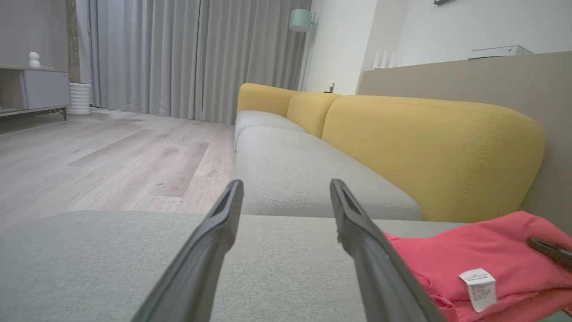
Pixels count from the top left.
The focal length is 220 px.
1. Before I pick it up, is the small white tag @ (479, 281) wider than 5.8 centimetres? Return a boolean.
false
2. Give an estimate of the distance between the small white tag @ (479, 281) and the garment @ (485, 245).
7.4 centimetres
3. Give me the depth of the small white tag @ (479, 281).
20.7 centimetres
